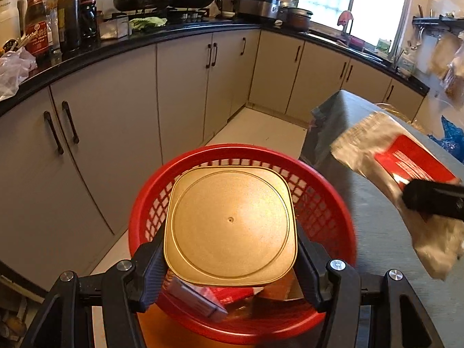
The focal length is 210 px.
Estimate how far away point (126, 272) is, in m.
0.07
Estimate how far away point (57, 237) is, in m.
0.47
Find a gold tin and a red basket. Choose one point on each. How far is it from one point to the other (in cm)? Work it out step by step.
Gold tin: at (231, 233), depth ≈ 9.3 cm
Red basket: at (322, 215), depth ≈ 21.1 cm
Difference in the image plane ≈ 10.2 cm
Depth difference = 21.1 - 9.3 = 11.8 cm
Straight-line distance = √(difference in the image plane² + depth difference²) = √(10.2² + 11.8²) = 15.6 cm
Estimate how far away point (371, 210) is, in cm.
20.2
